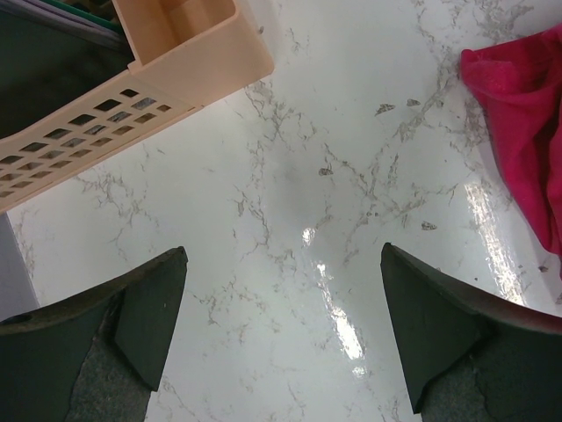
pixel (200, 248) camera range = 11 in.
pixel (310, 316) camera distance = 11 in.
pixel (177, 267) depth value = 5 in.
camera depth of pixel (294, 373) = 11 in.
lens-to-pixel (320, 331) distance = 11 in.
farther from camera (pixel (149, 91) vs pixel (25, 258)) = Pixel (25, 258).
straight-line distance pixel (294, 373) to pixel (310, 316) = 2 in.
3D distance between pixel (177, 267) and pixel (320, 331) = 7 in.
